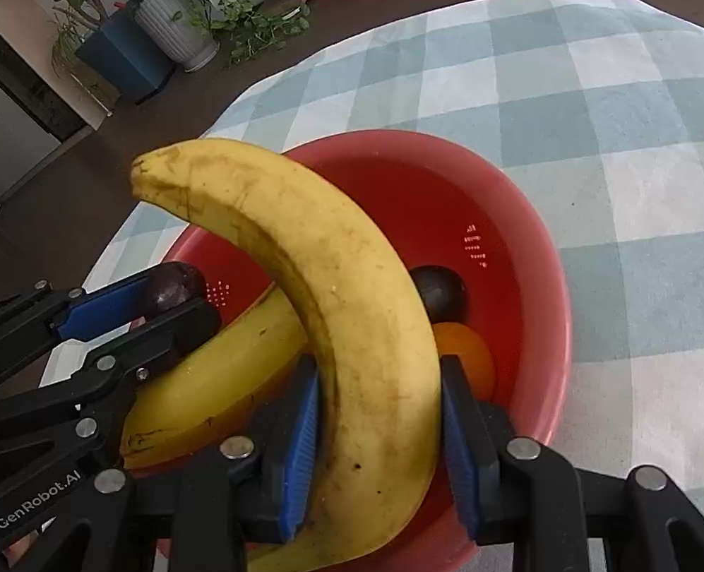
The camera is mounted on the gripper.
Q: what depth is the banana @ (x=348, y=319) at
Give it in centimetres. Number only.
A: 10.7
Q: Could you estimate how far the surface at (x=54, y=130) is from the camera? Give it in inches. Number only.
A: 98.2
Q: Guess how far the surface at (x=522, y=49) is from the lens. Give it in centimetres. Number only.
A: 24.0
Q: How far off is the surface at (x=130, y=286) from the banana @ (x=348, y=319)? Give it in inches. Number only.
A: 4.3
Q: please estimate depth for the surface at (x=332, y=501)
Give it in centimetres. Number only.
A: 9.8
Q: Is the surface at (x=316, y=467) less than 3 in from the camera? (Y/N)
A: N
